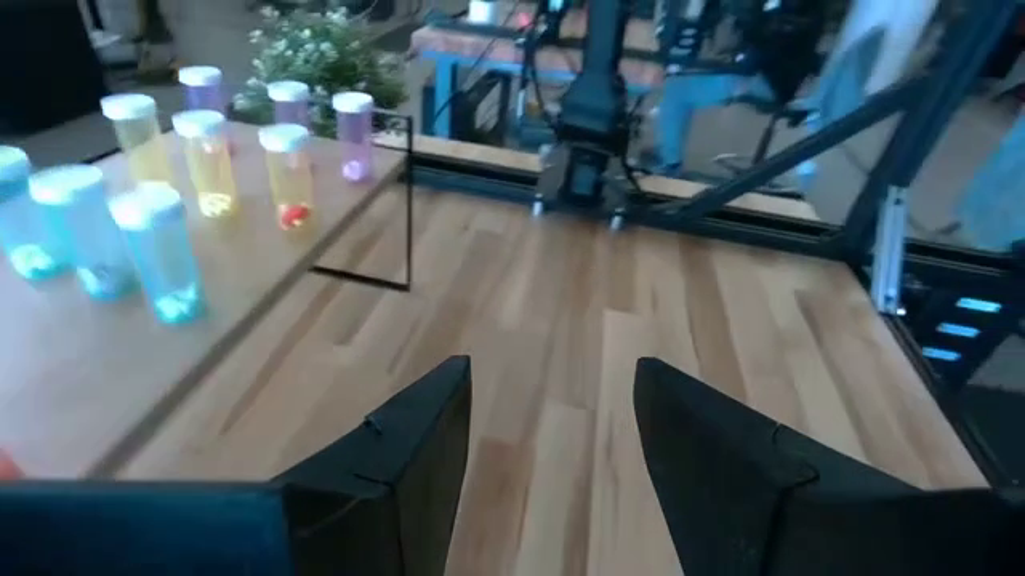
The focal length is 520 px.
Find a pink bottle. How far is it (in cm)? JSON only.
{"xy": [354, 103], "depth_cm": 35.6}
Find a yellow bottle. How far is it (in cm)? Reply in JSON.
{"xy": [200, 125], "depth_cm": 29.7}
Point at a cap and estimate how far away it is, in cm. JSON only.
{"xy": [125, 106], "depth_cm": 30.6}
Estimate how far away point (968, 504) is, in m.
0.038
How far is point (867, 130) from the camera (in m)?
0.598
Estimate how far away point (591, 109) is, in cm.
62.2
